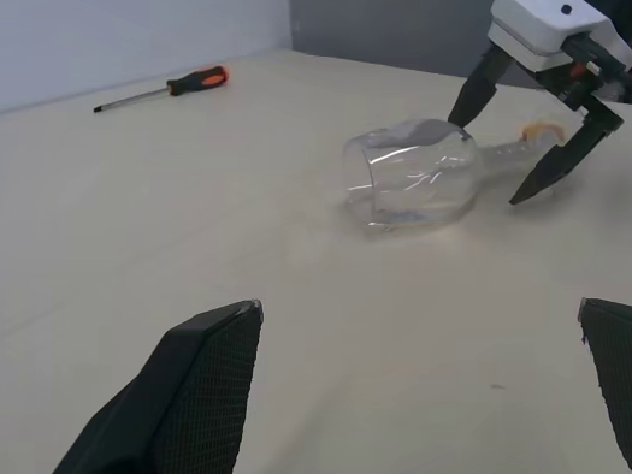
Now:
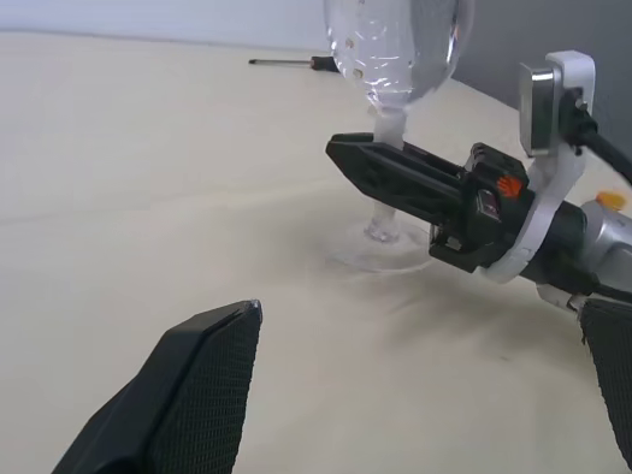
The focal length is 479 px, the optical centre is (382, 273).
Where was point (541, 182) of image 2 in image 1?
moved
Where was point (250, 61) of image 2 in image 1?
[96, 109]
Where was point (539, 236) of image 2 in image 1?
moved
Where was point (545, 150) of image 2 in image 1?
moved
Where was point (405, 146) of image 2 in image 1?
moved
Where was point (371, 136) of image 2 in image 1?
moved
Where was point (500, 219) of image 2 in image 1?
moved
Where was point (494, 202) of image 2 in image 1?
moved
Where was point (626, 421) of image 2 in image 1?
on the gripper
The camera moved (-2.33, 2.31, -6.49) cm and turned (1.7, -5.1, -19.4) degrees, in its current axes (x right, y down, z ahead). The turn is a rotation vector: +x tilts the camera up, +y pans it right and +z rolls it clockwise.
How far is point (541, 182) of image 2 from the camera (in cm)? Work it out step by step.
In image 1: it moved, so can't triangulate
Depth by eye ~ 24.0 cm
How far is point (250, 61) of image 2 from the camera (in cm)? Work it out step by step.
In image 1: (96, 109)
Lens distortion: small
With the camera's turn undone = (96, 109) rotated by (-1.7, 5.1, 19.4) degrees = (217, 57)
Parallax in x = 217 - 250 = -33 px
Pixels from centre = 217 - 382 = -165 px
Depth = (focal length * move right - pixels from centre * move ahead) / parallax = (479 * (-2.33) - (-165) * (-6.49)) / (-33) = (-1116.07 - 1070.85) / (-33) = -2186.92 / (-33) = 66.3 cm
